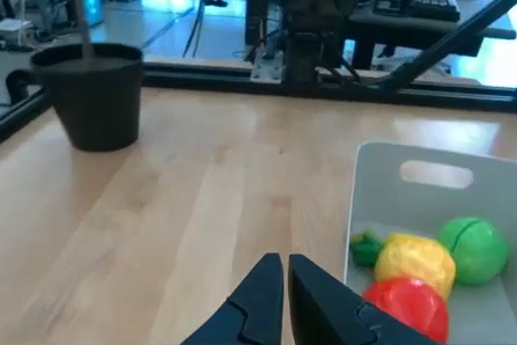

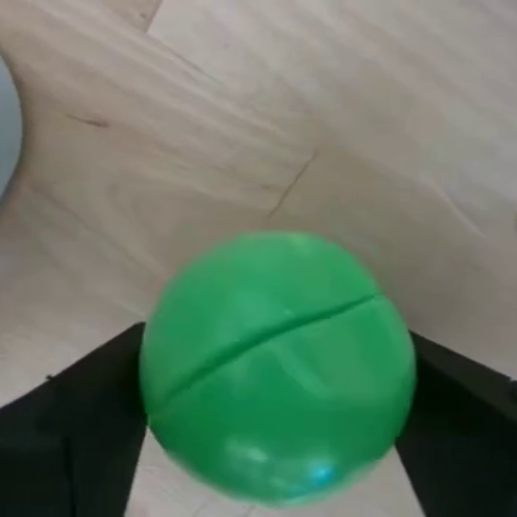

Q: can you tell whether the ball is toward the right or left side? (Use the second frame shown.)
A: Left.
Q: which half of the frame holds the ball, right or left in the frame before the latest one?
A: Right.
